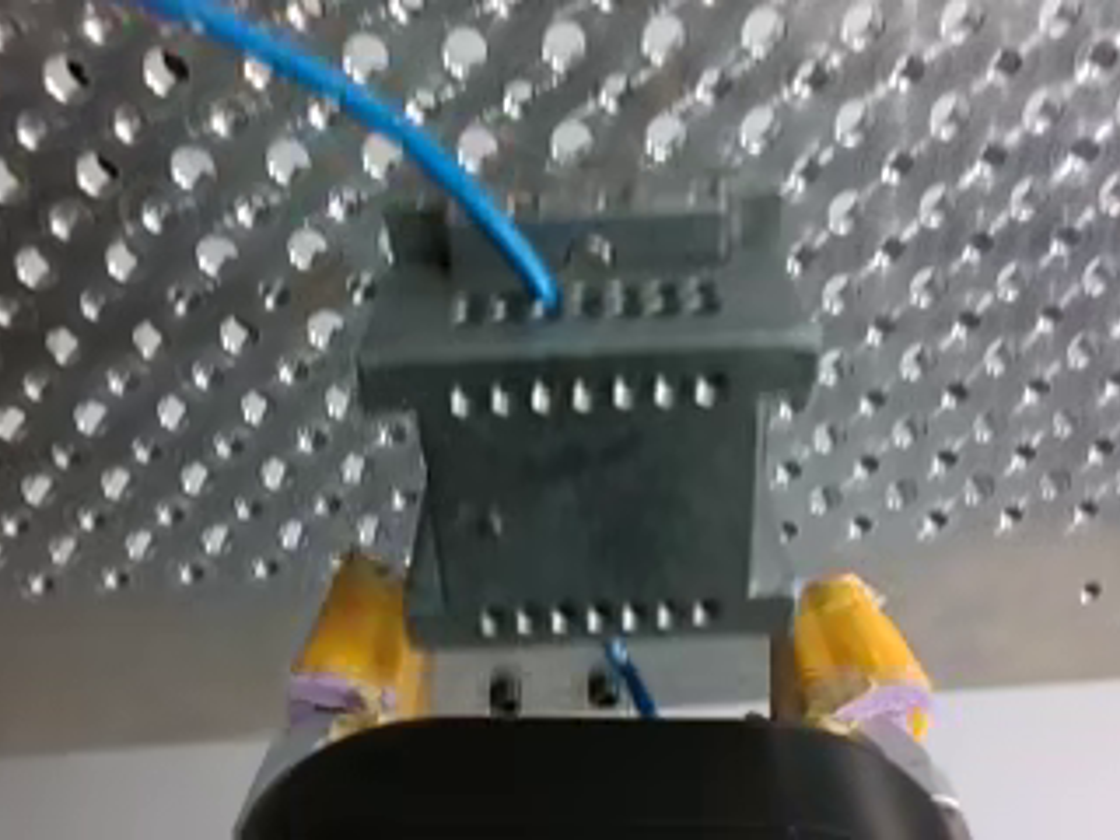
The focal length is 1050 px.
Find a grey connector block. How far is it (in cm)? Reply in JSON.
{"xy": [586, 407], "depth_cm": 9.6}
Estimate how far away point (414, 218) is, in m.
0.109
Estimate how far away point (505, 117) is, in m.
0.220
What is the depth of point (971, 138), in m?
0.227
